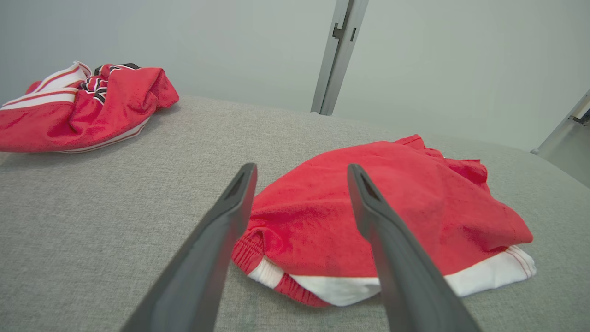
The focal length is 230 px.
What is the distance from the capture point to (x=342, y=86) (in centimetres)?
69.1

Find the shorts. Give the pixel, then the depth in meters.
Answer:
(414,198), 0.186 meters

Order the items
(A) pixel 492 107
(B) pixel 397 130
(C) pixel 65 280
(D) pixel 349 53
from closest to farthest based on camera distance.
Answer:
(C) pixel 65 280, (B) pixel 397 130, (D) pixel 349 53, (A) pixel 492 107

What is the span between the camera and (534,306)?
187 millimetres

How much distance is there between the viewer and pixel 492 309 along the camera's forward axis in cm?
17.8

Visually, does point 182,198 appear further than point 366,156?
No

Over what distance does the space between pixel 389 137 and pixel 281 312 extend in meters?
0.33

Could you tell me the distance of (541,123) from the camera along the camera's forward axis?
82.7cm

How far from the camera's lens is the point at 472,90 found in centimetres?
72.4

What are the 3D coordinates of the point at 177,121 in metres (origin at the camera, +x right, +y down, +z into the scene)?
(-0.161, -0.053, 0.306)

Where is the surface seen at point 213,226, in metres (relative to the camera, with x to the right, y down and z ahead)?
(-0.026, 0.022, 0.073)

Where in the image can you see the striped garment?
(91, 111)

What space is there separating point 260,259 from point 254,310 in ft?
0.11

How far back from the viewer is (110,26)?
0.54m

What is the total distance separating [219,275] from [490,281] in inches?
9.51

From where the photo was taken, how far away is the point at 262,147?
0.947ft

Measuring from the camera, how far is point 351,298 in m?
0.14

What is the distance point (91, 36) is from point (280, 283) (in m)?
0.75

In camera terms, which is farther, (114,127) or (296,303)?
(114,127)
